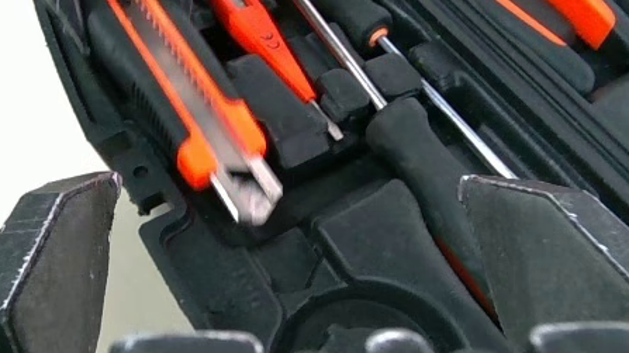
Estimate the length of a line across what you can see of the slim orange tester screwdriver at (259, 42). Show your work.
Actual span ≈ 1.5 cm
Edge pixels: (246, 51), (278, 30)
Span in the image = sqrt((278 - 246)^2 + (51 - 30)^2) = 38 px
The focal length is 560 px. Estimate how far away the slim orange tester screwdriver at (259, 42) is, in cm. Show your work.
Depth = focal length * actual span / span in the image = 560 * 1.5 / 38 = 22.1 cm
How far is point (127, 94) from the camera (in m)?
0.20
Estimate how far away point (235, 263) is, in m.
0.17
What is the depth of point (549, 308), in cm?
7.5
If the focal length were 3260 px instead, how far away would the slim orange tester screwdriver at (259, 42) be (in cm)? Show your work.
Depth = focal length * actual span / span in the image = 3260 * 1.5 / 38 = 128.7 cm
